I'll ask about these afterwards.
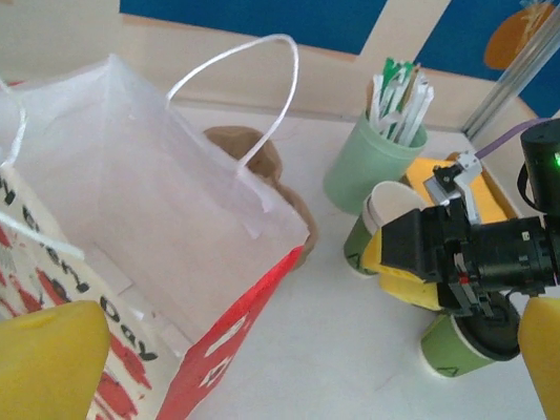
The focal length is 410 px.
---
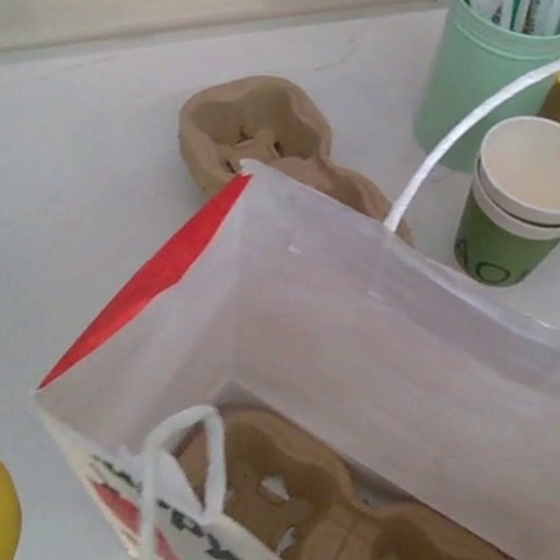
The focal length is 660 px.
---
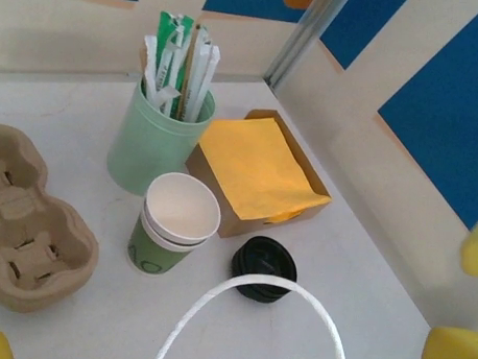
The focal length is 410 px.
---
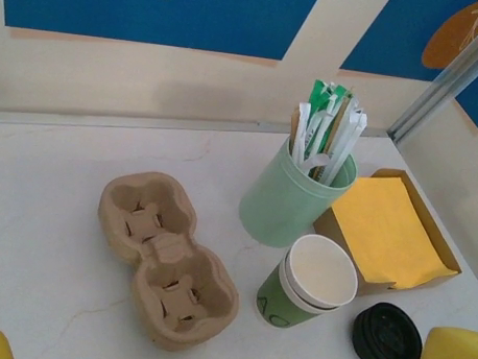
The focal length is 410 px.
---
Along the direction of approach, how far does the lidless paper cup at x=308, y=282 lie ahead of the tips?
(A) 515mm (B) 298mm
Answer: B
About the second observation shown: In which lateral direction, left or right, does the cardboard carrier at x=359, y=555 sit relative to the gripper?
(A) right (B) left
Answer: A
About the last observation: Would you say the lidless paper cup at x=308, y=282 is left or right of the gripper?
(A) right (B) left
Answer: A
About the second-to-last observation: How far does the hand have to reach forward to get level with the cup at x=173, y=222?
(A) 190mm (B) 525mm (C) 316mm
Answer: C
